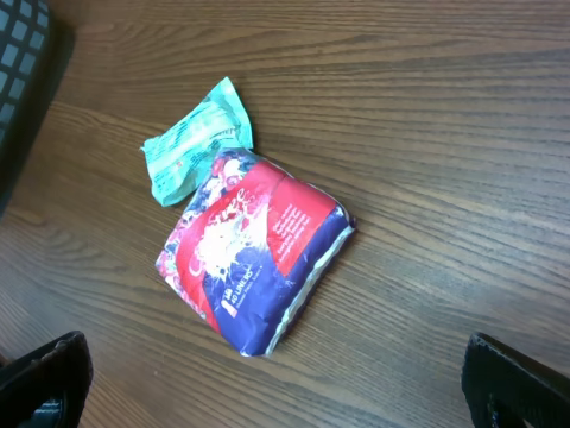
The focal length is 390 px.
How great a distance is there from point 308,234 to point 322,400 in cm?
13.6

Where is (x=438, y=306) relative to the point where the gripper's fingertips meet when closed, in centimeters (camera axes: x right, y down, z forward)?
(11.2, 3.1, 18.1)

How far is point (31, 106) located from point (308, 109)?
1.407ft

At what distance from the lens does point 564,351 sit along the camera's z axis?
0.786 ft

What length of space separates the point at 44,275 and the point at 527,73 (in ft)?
1.86

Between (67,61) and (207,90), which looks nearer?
(207,90)

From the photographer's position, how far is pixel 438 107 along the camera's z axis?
0.30 meters

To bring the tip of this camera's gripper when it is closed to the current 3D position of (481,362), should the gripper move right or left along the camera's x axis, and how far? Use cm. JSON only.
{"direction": "right", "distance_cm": 4.7}

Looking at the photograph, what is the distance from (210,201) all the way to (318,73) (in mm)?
154

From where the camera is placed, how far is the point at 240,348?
28.7cm

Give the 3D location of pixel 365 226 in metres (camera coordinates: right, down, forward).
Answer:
(0.064, 0.010, 0.310)

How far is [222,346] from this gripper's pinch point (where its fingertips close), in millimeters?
279

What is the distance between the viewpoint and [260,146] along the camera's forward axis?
1.207 feet

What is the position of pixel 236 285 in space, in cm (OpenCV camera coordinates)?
(-3.6, 5.4, 28.8)

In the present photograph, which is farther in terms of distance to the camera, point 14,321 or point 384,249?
point 14,321

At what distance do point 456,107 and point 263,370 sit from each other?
0.865 feet

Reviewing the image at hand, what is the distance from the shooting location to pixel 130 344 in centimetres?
40.8

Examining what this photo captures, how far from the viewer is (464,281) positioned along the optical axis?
27.1 centimetres

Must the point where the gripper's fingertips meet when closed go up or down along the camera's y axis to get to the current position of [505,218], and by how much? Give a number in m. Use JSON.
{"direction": "up", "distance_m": 0.032}

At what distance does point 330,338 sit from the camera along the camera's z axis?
308mm

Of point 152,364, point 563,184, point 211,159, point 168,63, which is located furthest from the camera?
point 168,63

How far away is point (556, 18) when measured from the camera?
270mm

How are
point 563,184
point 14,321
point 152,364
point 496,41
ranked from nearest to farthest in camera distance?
point 563,184 < point 496,41 < point 152,364 < point 14,321

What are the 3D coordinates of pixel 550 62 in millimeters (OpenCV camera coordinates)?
(182, -104, 267)

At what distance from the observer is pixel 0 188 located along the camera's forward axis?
55.6 cm

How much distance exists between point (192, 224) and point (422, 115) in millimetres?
201
